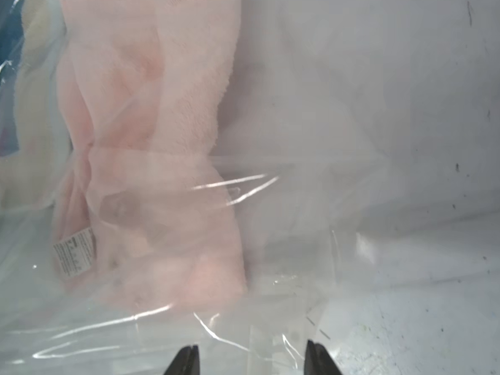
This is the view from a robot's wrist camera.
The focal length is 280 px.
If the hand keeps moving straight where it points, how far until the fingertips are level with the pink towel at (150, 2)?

147 mm

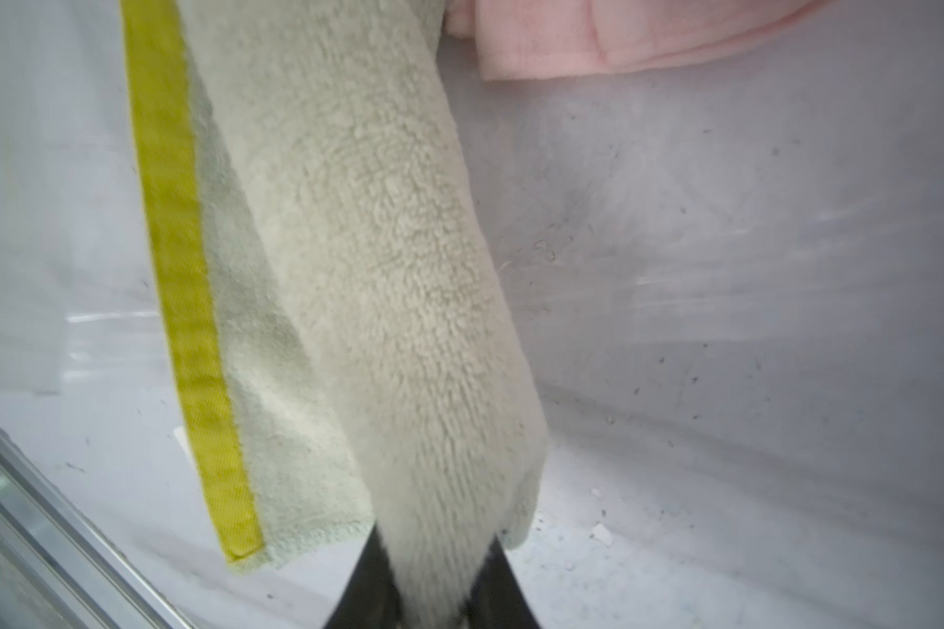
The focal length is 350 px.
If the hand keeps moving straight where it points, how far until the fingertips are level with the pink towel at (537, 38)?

77 mm

